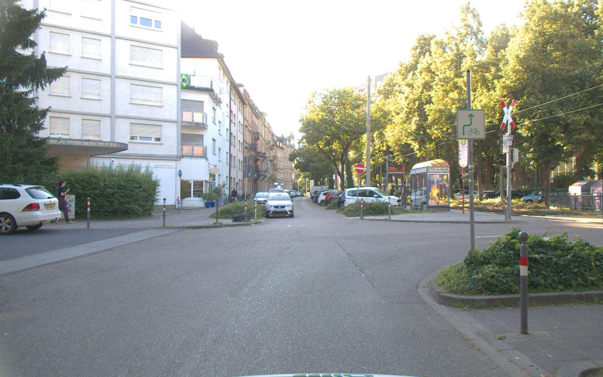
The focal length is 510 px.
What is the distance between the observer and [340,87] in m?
50.9

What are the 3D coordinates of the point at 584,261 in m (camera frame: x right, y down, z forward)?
(3.84, 1.00, 7.00)

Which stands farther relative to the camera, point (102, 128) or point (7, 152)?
point (102, 128)

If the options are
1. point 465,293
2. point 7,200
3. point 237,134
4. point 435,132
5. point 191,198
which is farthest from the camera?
point 237,134

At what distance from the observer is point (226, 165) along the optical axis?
2380 inches

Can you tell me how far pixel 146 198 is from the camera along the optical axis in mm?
26911

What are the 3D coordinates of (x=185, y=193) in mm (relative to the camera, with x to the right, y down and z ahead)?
(-10185, 597, 42588)

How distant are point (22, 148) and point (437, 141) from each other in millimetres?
44775

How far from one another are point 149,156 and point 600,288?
3782 centimetres

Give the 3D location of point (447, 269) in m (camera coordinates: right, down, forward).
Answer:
(2.29, 1.30, 8.22)

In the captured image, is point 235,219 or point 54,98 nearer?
point 235,219

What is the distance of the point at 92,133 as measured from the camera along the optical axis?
38200mm

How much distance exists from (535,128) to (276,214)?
19.2 meters

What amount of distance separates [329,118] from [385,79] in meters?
26.6

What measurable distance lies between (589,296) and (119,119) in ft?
124

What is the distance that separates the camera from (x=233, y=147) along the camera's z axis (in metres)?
68.4

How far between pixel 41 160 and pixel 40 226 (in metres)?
7.03

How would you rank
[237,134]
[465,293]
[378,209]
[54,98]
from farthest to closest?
1. [237,134]
2. [54,98]
3. [378,209]
4. [465,293]

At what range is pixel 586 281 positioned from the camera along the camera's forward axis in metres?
6.82

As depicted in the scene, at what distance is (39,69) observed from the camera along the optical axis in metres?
22.4

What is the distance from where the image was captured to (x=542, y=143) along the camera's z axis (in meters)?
36.5

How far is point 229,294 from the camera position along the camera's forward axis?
7158mm

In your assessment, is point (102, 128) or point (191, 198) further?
point (191, 198)
